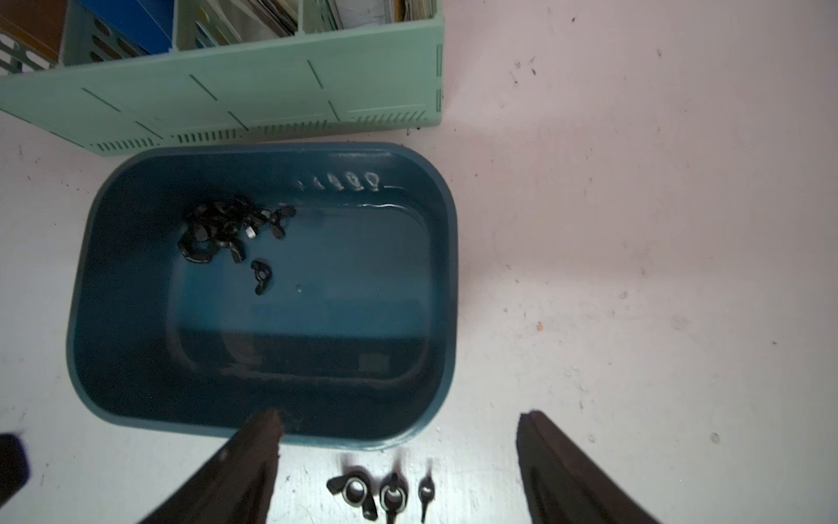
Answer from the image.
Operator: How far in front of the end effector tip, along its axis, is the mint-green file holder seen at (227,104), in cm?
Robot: 18.7 centimetres from the fingertips.
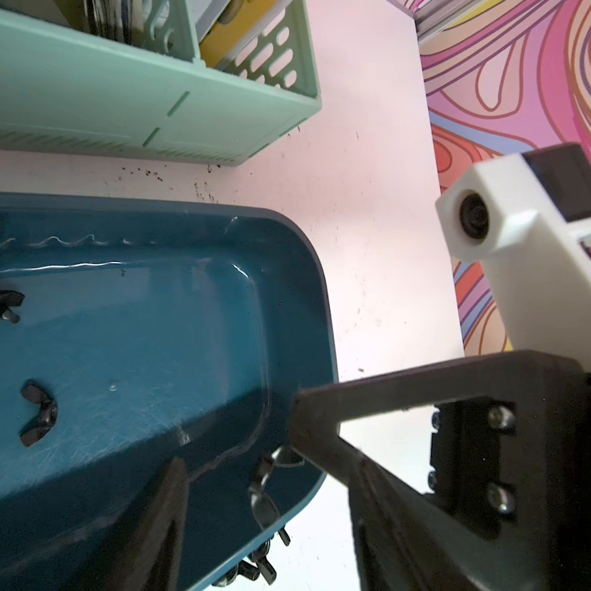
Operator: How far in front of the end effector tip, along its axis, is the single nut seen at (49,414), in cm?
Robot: 5.9 centimetres from the fingertips.
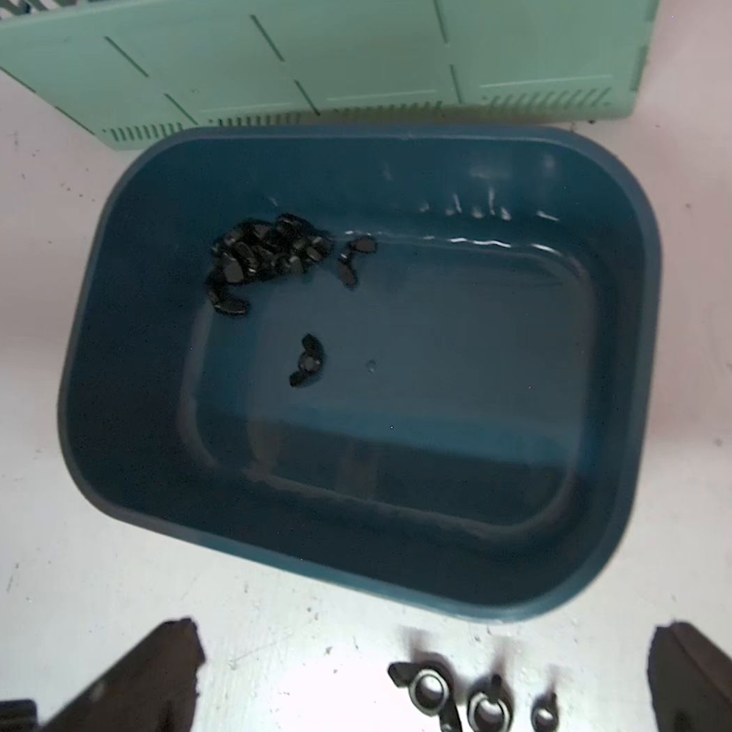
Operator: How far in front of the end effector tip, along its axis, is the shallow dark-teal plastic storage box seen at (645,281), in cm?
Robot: 9.3 centimetres from the fingertips.
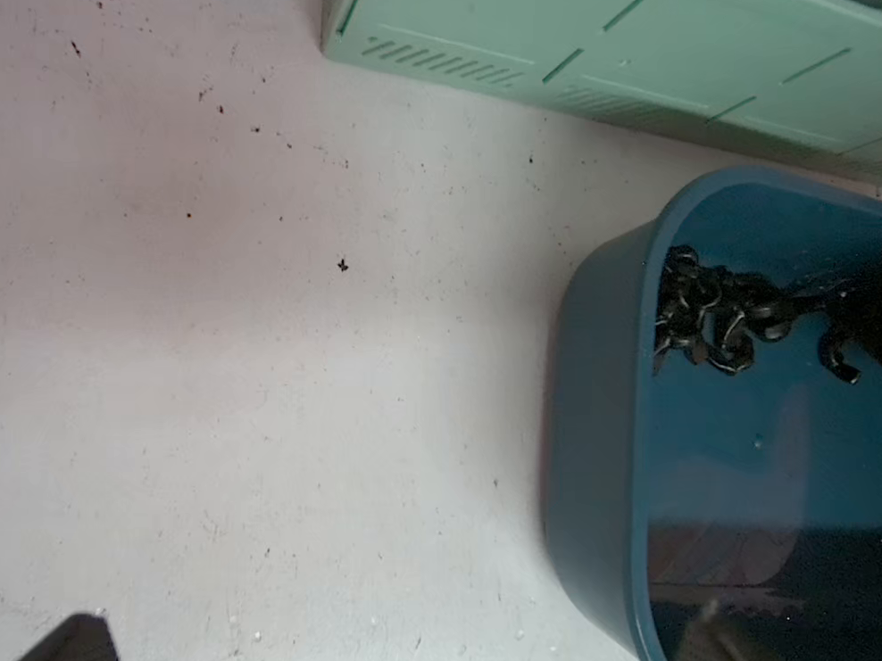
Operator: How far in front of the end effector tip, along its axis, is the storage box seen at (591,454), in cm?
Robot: 8.7 centimetres from the fingertips.
